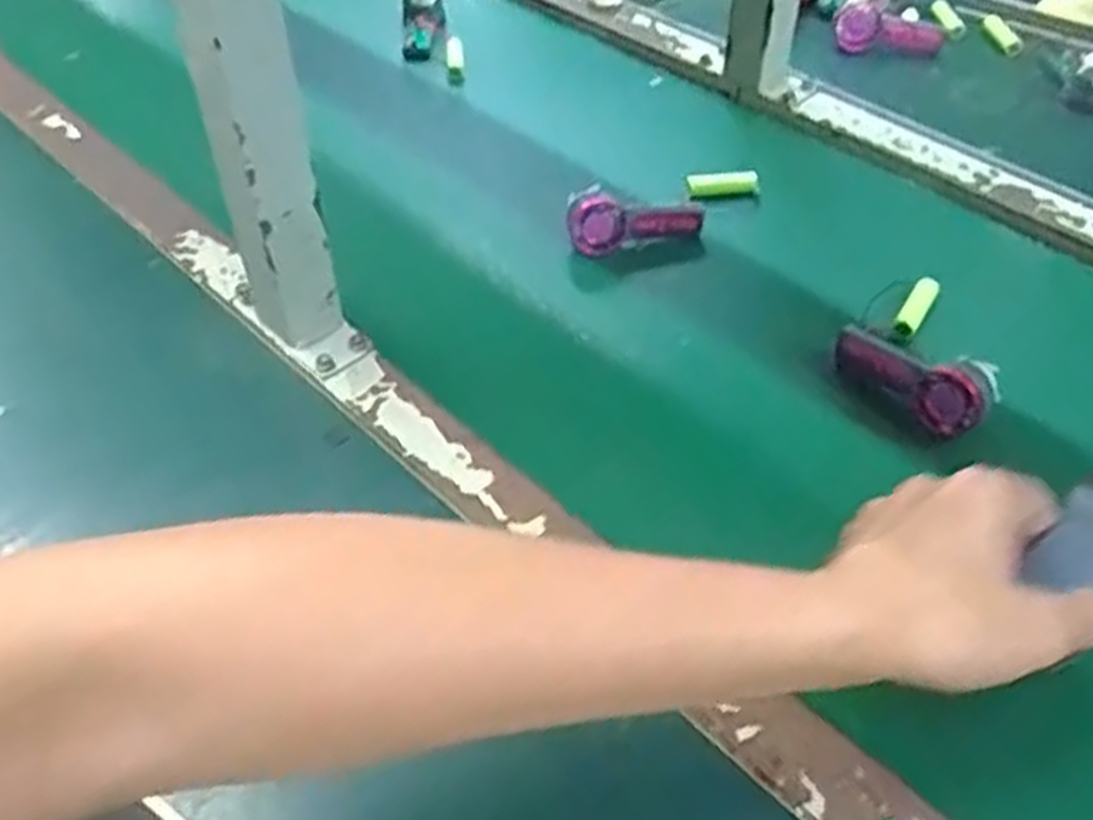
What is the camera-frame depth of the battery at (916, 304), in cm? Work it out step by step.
Opposite edges: (932, 278), (899, 336)
Actual size across the line of sight: about 4.2 cm
Size in the image = sqrt((932 - 899)^2 + (336 - 278)^2) = 67 px
Focal length: about 1010 px
Depth = focal length * actual size / size in the image = 1010 * 4.2 / 67 = 63.3 cm
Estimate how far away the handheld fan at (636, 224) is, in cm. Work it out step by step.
Opposite edges: (569, 238), (703, 210)
Actual size across the line of sight: about 9.3 cm
Size in the image = sqrt((703 - 569)^2 + (238 - 210)^2) = 137 px
Depth = focal length * actual size / size in the image = 1010 * 9.3 / 137 = 68.6 cm
